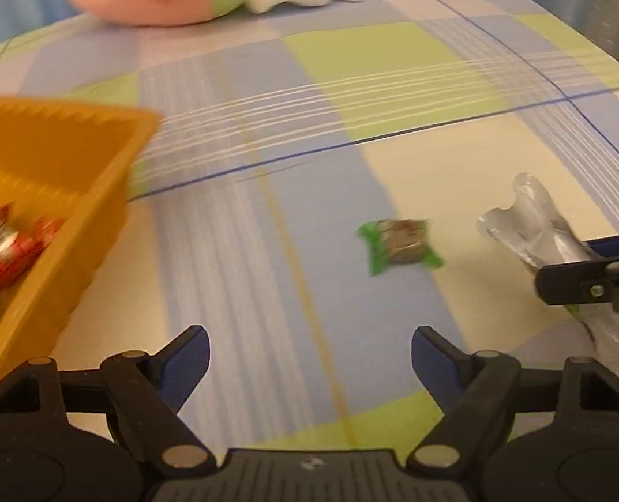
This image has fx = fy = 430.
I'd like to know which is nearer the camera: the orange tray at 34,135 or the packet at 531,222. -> packet
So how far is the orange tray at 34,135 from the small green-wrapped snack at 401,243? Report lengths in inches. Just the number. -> 10.0
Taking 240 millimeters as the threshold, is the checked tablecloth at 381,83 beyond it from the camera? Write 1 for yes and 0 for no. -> 1
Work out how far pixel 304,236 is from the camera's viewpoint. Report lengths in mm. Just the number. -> 253
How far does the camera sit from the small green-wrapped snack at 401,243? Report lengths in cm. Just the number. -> 23.1
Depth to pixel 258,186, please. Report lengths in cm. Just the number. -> 27.6
